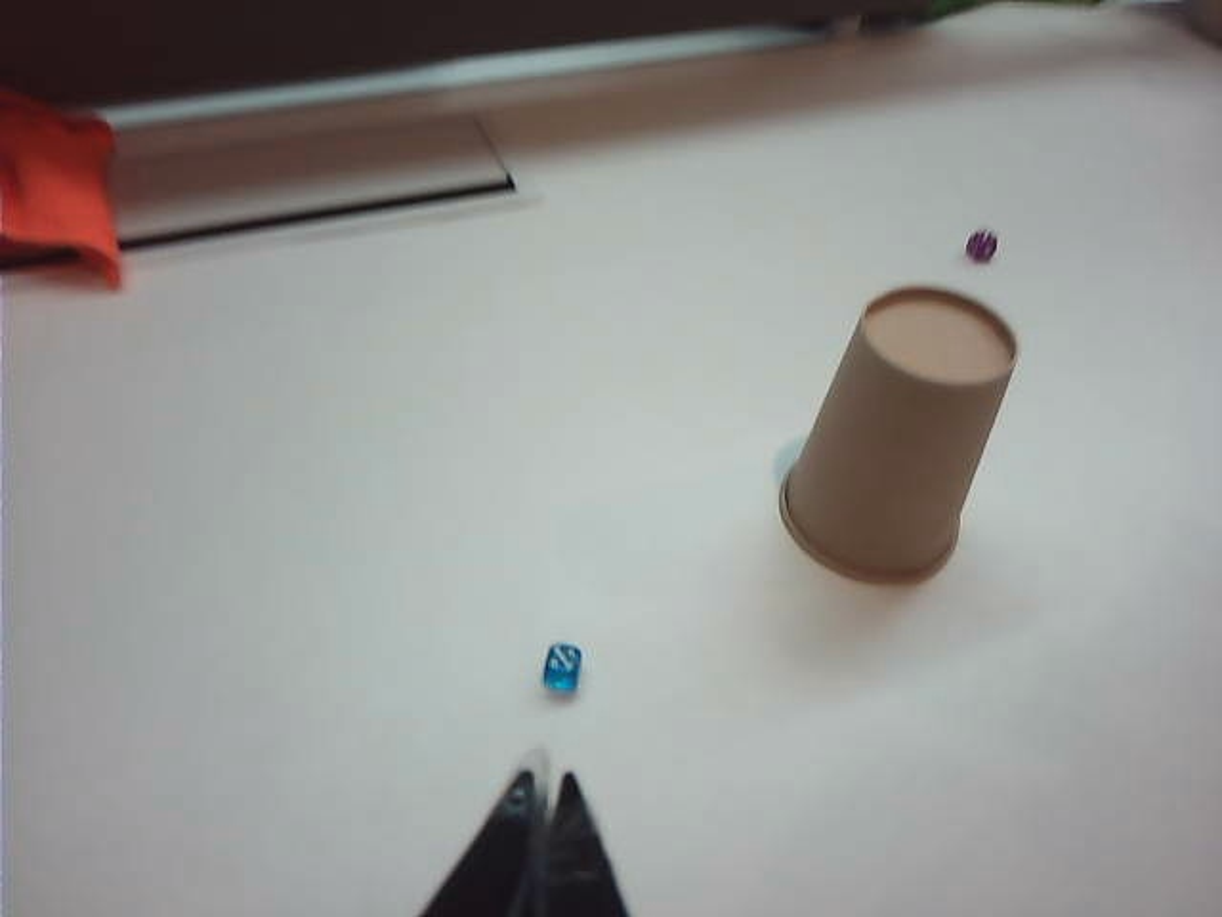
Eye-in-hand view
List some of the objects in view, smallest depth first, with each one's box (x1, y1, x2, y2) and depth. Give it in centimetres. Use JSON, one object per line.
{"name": "blue dice", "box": [542, 644, 582, 693], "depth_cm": 29.2}
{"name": "brown paper cup", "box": [781, 287, 1018, 583], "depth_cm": 31.0}
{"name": "orange cloth", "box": [0, 88, 120, 287], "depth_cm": 44.1}
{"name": "purple dice", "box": [966, 229, 999, 264], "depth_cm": 49.5}

